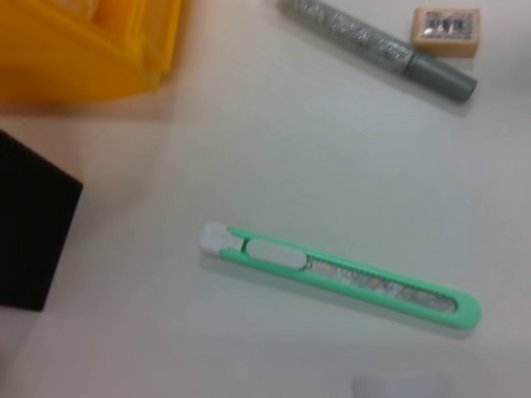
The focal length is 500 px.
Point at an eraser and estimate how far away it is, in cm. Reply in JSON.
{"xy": [447, 30], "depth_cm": 25.3}
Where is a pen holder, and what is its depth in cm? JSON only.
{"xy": [30, 225], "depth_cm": 23.7}
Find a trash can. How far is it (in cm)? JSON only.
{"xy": [83, 41], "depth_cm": 21.5}
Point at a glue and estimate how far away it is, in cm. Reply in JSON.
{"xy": [382, 46], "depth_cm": 25.7}
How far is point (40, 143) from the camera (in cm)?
28.9
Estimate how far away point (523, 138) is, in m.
0.242
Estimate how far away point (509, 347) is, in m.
0.215
